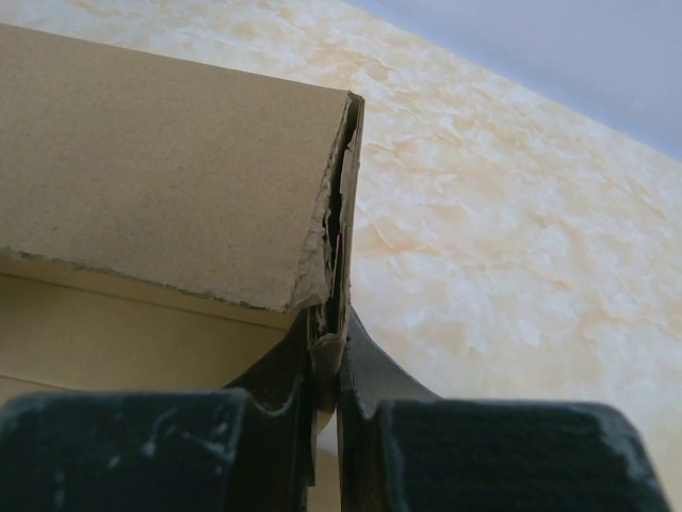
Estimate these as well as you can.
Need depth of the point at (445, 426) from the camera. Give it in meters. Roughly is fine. 0.03
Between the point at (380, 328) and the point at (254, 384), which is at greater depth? point at (380, 328)
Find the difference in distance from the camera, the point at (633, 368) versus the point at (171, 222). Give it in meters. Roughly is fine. 0.21
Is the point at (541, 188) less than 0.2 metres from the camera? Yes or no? no
